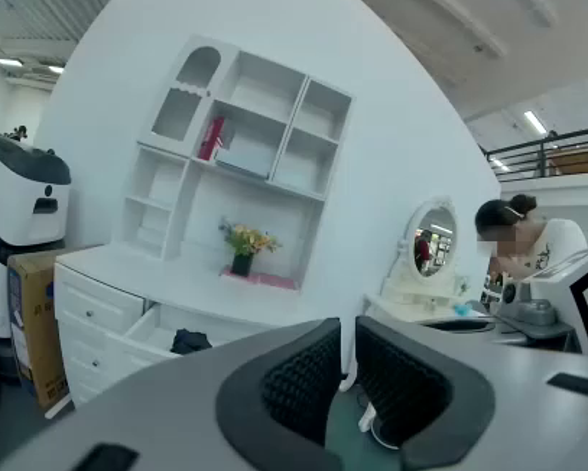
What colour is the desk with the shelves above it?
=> The desk and its shelves are white.
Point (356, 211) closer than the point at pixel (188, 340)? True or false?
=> False
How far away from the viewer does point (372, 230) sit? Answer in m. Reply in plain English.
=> The range from the camera to point (372, 230) is 1.42 metres.
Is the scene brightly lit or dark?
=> The scene is fairly brightly lit.
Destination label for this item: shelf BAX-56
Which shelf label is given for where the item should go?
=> Shelf BAX-56
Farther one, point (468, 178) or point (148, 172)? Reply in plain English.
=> Of point (468, 178) and point (148, 172), the more distant from the viewpoint is point (468, 178).
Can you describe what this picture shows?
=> A black gripper is in front of a white desk with shelves, drawers and a vase of flowers, with a white vanity mirror and a person leaning over on the right.
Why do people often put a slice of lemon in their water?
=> They add it to give the water a fresh, slightly sour taste.
